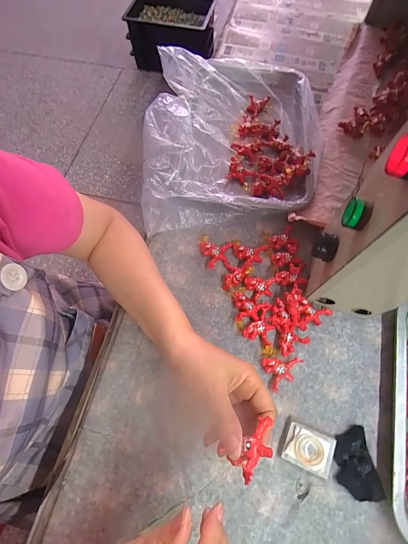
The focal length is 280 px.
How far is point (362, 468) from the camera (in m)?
0.288
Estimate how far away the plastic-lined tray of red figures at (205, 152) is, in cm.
45.6
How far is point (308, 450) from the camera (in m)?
0.286
